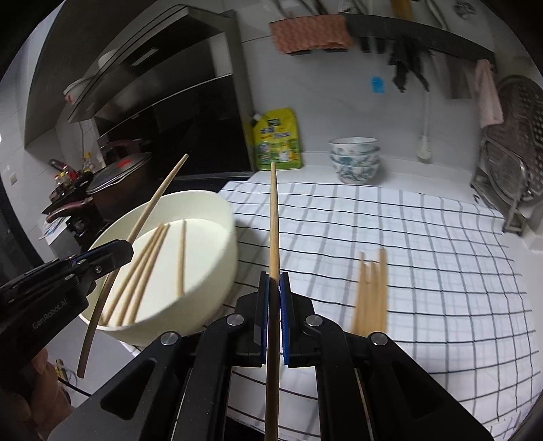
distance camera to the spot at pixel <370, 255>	289 mm
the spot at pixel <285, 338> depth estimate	71 mm
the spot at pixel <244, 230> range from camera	382 mm
